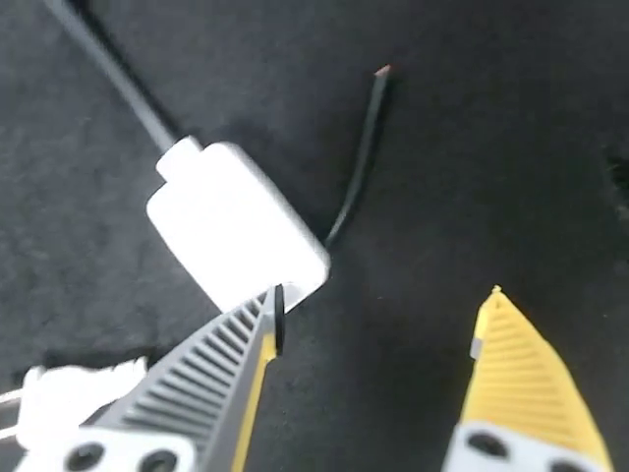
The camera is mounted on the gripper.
Give me the depth of the spot at (473, 56). In inches, please. Roughly is fine. Leave out the unit.
5

Give the 3D distance separating the spot at (67, 205) and the spot at (437, 46). In inches, please. Roughly is fine. Leave out the unit.
5

distance camera the spot at (226, 354)
In inches, please. Roughly is fine. Leave out the unit.
4

How far away does the spot at (218, 263) sit from the point where this was shot, in inches? Roughly is fine. Leave out the unit.
5

Camera distance of the spot at (30, 154), in inches? Roughly is fine. Leave out the unit.
5

Depth to the spot at (67, 205), please. In inches, please. Roughly is fine. Leave out the unit.
6

the depth at the spot at (437, 46), in inches? Roughly is fine. Leave out the unit.
5

What's the distance from my viewpoint to the spot at (282, 141), in inches? Roughly is fine. Leave out the unit.
6

